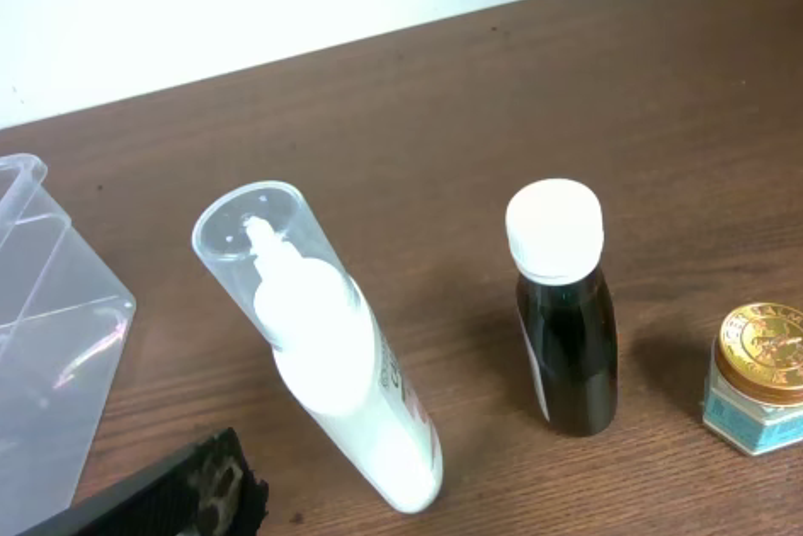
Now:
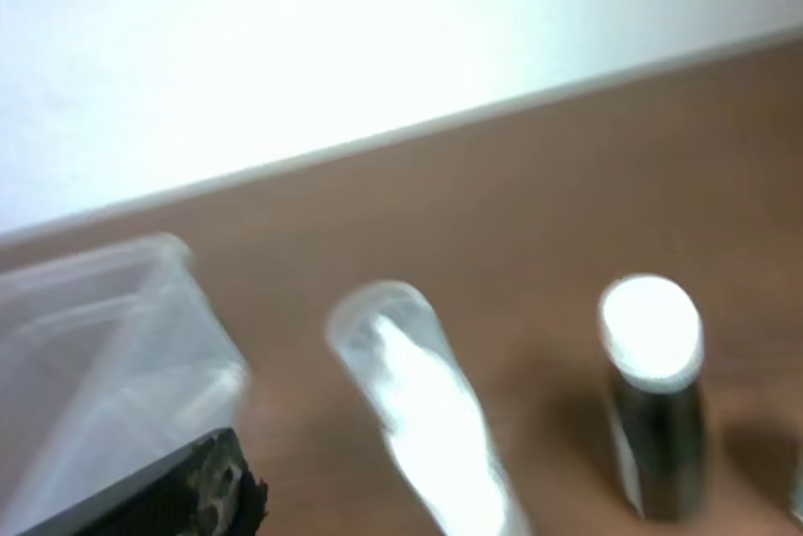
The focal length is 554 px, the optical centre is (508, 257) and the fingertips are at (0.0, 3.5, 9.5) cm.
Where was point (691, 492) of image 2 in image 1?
[602, 402]
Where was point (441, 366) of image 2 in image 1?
[323, 274]
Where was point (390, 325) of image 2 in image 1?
[263, 228]
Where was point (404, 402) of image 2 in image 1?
[280, 312]
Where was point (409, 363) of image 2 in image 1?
[284, 267]
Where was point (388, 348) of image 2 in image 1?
[256, 251]
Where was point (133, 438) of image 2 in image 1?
[14, 389]
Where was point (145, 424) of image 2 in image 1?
[27, 374]
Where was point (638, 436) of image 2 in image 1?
[546, 346]
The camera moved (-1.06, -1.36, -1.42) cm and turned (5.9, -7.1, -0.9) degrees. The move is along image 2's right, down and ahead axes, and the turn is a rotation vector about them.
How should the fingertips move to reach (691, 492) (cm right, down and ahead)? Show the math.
Match in image 1: (602, 402)
Lens distortion: small
With the camera's turn undone = (602, 402) rotated by (-5.9, 7.1, 0.9) degrees = (676, 472)
Shift in y = 472 - 492 = -20 px
Pixels from centre = 472 - 257 = 215 px
Depth = (focal length * move down - pixels from centre * move ahead) / shift = (554 * (-1.36) - 215 * (-1.42)) / (-20) = (-753.44 - (-305.3)) / (-20) = -448.14 / (-20) = 22.4 cm
Right of the camera = (x - centre x) * depth / focal length = (691 - 508) * 22.4 / 554 = 7.4 cm
Down from the camera = (y - centre y) * depth / focal length = (492 - 257) * 22.4 / 554 = 9.5 cm
From the fingertips = (right, down, depth) - fingertips = (7.4, 9.5, 22.4) - (0.0, 3.5, 9.5) = (7.4, 6.0, 12.9) cm
Between the fingers? no
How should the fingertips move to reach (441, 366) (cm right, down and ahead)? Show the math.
Match in image 1: (323, 274)
Lens distortion: small
With the camera's turn undone = (323, 274) rotated by (-5.9, 7.1, 0.9) degrees = (395, 328)
Shift in x = 395 - 441 = -46 px
Pixels from centre = 395 - 508 = -113 px
Depth = (focal length * move right - pixels from centre * move ahead) / shift = (554 * (-1.06) - (-113) * (-1.42)) / (-46) = (-587.24 - 160.46) / (-46) = -747.7 / (-46) = 16.3 cm
Right of the camera = (x - centre x) * depth / focal length = (441 - 508) * 16.3 / 554 = -2.0 cm
Down from the camera = (y - centre y) * depth / focal length = (366 - 257) * 16.3 / 554 = 3.2 cm
From the fingertips = (right, down, depth) - fingertips = (-2.0, 3.2, 16.3) - (0.0, 3.5, 9.5) = (-2.0, -0.3, 6.8) cm
Between the fingers? no
